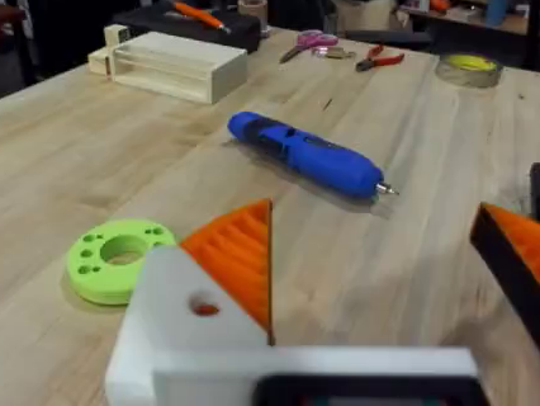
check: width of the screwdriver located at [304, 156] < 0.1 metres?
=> Yep
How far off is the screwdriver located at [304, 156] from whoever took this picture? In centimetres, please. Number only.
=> 49.7
